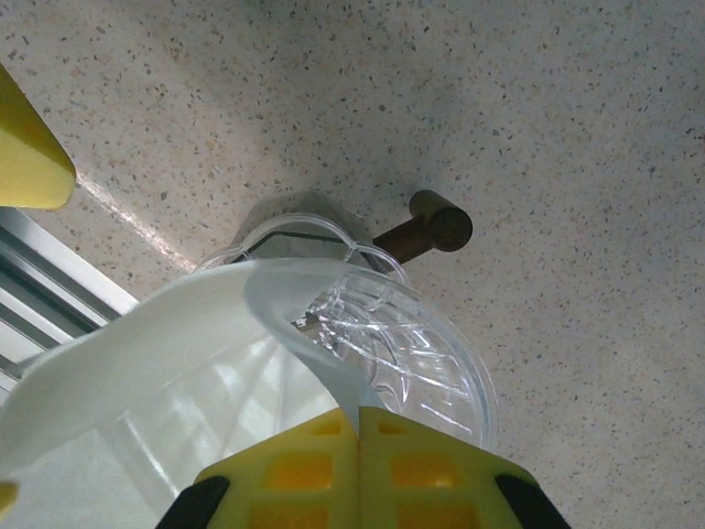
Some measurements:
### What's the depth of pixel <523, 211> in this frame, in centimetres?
27.7 centimetres

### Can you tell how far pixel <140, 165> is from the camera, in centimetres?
24.6 centimetres

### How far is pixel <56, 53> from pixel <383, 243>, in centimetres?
20.1 centimetres

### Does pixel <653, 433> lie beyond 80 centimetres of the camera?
no

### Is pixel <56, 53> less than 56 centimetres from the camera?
yes

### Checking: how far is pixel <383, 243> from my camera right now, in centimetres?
19.5 centimetres

